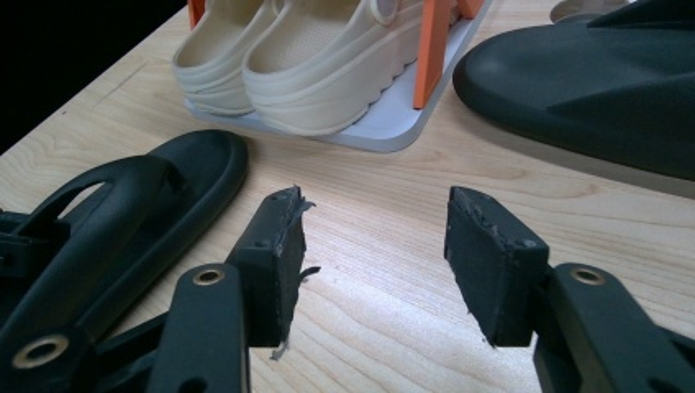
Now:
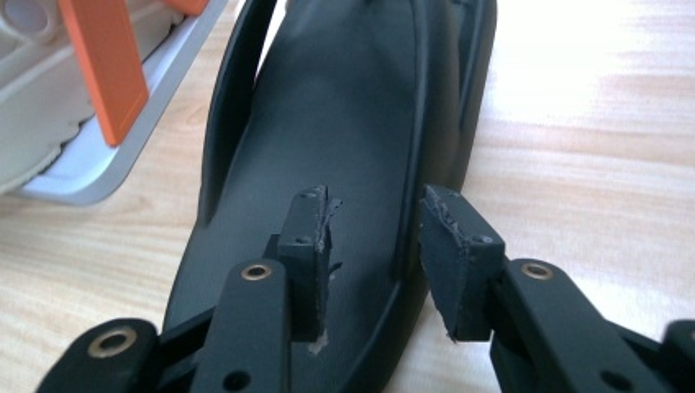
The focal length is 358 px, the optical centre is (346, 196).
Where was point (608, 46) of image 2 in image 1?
out of view
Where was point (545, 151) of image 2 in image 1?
out of view
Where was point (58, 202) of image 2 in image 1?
[358, 148]
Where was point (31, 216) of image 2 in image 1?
[337, 157]
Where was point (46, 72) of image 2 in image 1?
[382, 47]
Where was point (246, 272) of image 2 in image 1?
on the gripper
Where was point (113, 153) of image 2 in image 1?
[418, 114]
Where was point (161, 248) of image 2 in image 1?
hidden
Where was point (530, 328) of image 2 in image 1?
on the gripper
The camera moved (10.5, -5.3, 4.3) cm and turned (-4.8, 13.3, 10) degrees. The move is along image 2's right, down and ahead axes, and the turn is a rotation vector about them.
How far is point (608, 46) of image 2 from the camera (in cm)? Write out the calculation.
Match in image 1: out of view, so can't triangulate
Depth by eye ≈ 16.9 cm
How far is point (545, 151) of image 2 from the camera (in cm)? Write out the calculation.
Match in image 1: out of view, so can't triangulate
Depth by eye ≈ 15.1 cm
